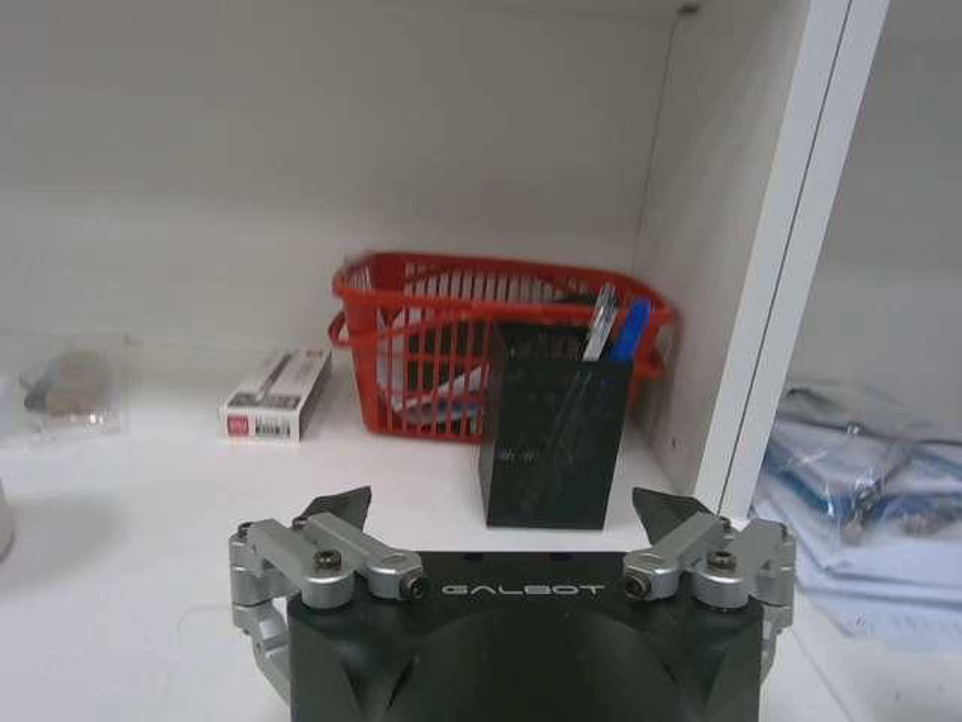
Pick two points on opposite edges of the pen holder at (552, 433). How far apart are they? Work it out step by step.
Physical span ≈ 12.6 cm
Edge pixels: (542, 528), (565, 328)
Span in pixels = √((565 - 542)² + (528 - 328)²) = 201 px
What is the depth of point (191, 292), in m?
0.579
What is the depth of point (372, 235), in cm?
55.8
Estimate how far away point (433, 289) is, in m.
0.563
